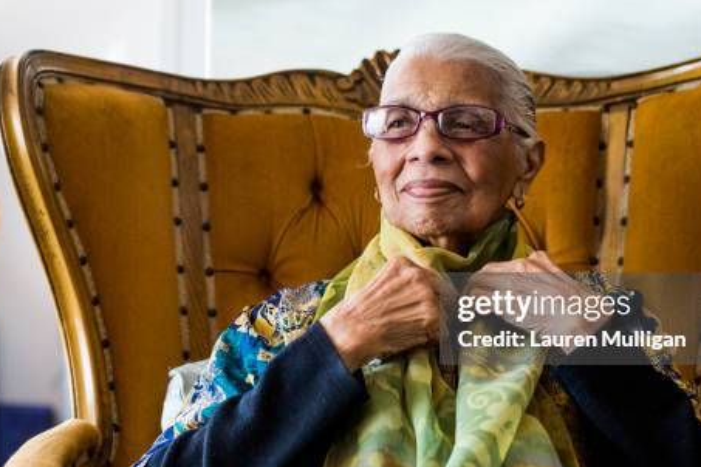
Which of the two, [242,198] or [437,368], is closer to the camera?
[437,368]

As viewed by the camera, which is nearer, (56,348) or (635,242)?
(635,242)

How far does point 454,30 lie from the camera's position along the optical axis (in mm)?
1904

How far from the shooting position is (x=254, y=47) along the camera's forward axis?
75.0 inches

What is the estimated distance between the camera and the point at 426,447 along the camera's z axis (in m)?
1.10

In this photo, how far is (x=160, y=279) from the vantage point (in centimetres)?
152

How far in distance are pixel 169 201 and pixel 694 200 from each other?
0.79m

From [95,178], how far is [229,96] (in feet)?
0.89

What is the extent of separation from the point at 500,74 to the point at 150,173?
54 cm

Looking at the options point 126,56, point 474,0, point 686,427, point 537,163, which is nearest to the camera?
point 686,427

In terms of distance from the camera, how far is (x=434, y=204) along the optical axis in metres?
1.28

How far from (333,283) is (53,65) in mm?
534

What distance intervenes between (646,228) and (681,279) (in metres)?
0.09

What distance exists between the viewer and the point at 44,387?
4079 millimetres

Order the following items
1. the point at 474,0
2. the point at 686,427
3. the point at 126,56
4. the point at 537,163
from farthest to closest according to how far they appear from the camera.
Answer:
the point at 126,56, the point at 474,0, the point at 537,163, the point at 686,427

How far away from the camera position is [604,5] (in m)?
1.88

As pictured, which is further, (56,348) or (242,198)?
(56,348)

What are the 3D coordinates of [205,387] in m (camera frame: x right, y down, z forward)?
(-0.17, 0.18, 1.24)

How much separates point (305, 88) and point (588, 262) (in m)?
0.52

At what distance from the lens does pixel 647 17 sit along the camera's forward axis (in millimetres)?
1875

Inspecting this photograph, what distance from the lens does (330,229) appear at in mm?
1602

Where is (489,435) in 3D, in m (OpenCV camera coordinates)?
(0.14, 0.20, 1.07)

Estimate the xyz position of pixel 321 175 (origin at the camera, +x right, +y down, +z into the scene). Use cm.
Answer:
(-5, -9, 162)
